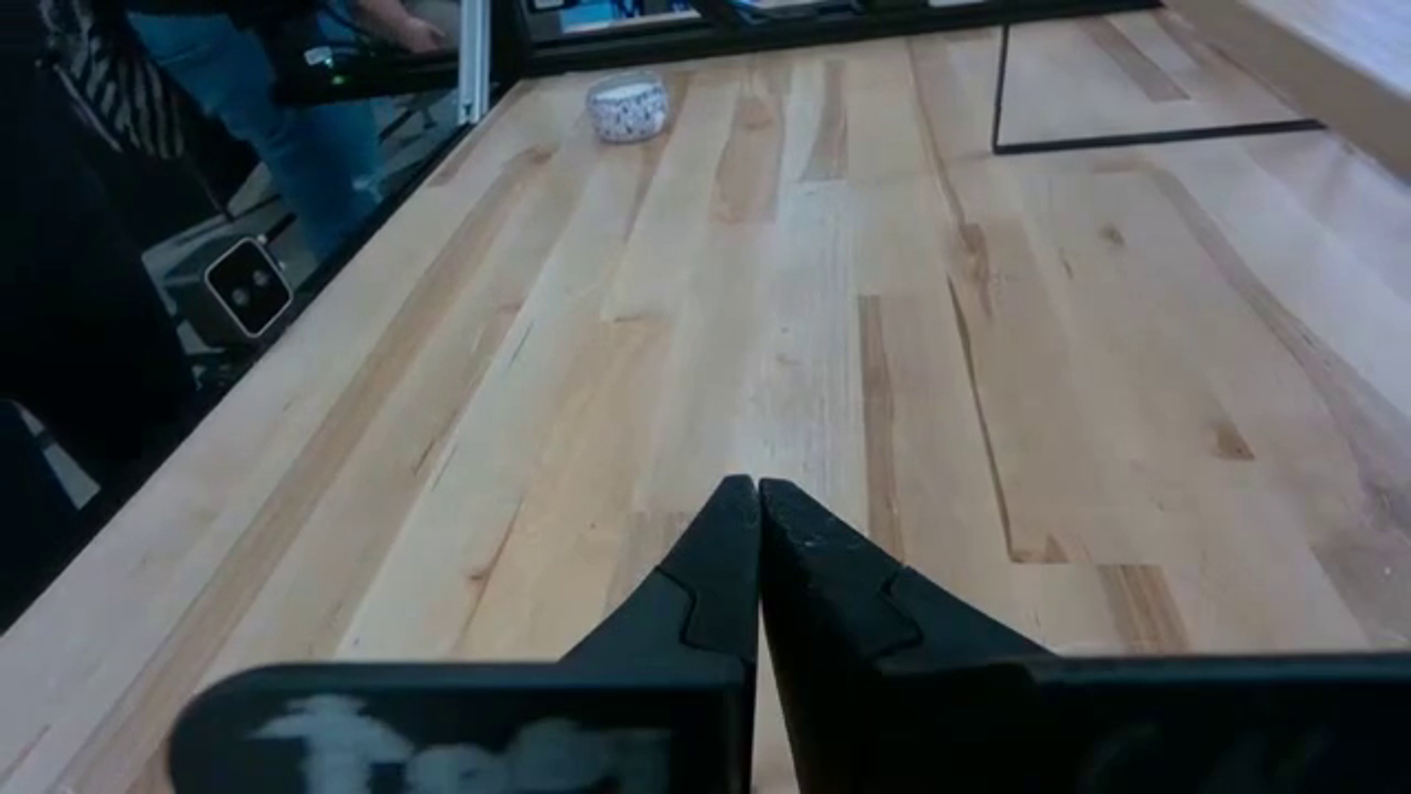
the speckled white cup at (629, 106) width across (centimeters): 6.1
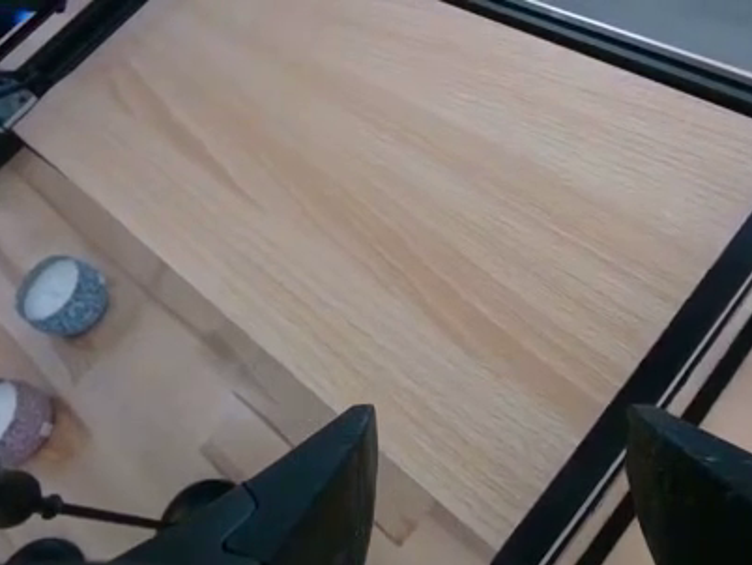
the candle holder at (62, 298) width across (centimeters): 6.1
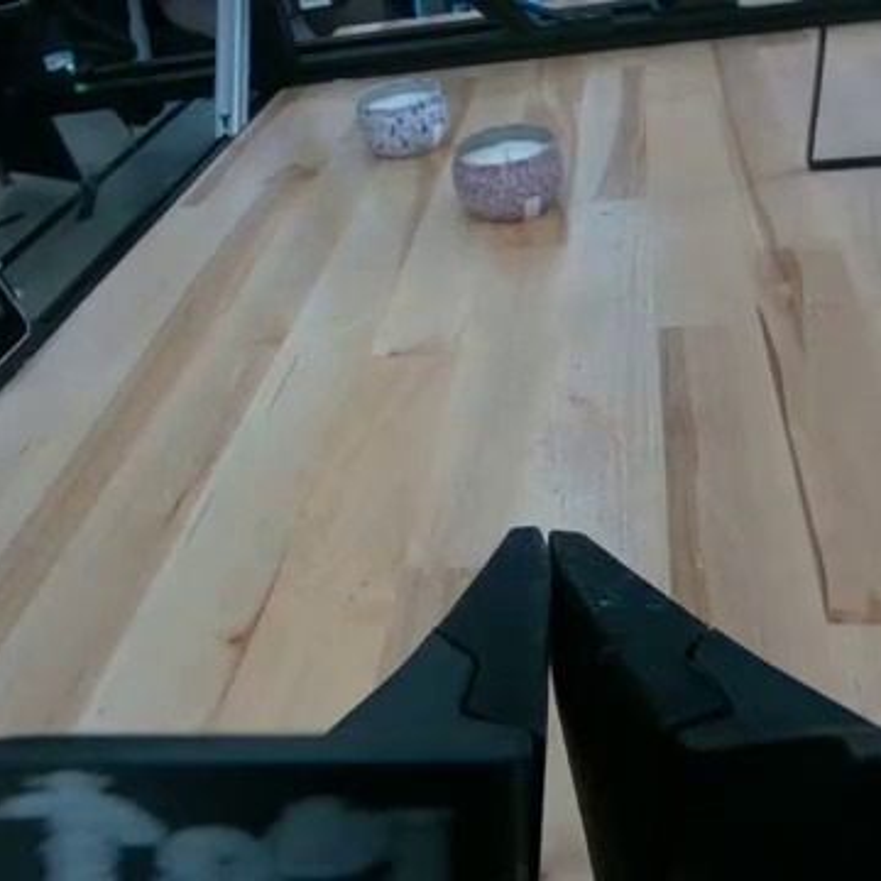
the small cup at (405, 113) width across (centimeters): 6.0
